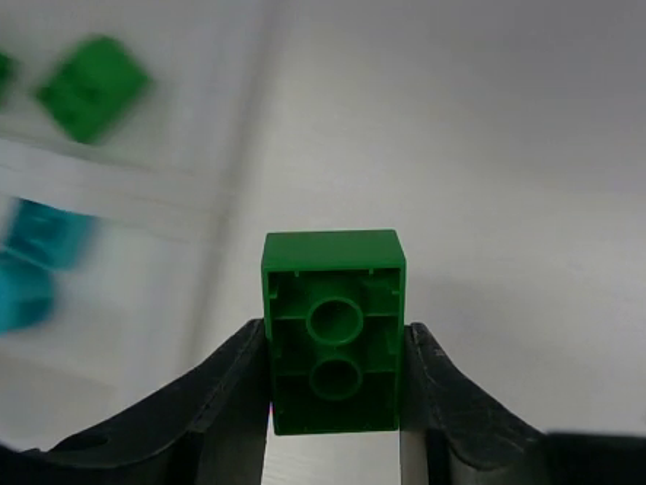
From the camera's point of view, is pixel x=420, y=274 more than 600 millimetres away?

no

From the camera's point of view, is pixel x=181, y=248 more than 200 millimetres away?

yes

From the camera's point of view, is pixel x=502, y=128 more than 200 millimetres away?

yes

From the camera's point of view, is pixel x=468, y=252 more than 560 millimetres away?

no

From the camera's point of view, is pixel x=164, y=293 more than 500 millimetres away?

no

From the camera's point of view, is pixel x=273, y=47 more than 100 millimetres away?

yes

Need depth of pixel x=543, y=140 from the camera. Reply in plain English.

269 millimetres from the camera.

